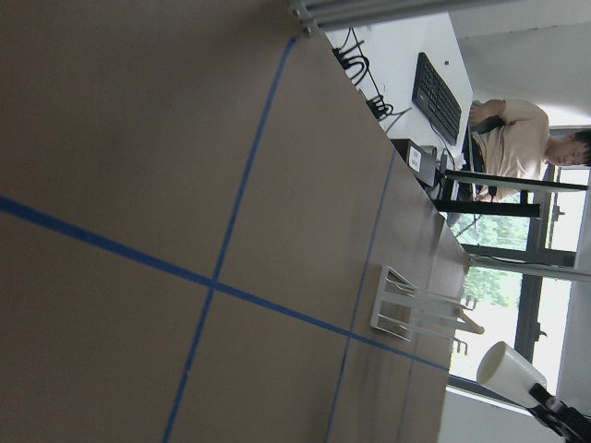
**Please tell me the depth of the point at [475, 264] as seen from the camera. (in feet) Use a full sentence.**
The point at [475, 264] appears at a camera distance of 5.0 ft.

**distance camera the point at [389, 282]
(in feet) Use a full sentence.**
Seen from the camera, the point at [389, 282] lies at a depth of 3.2 ft.

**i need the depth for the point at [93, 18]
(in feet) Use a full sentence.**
The camera sees the point at [93, 18] at a depth of 1.2 ft.

